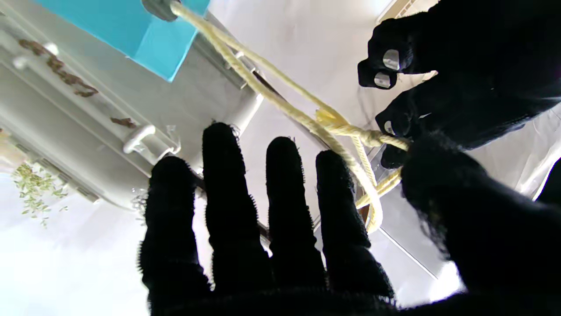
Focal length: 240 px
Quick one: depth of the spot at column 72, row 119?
15.8 cm
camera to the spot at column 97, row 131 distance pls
16.1 cm
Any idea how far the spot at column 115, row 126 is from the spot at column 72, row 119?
2.6 cm
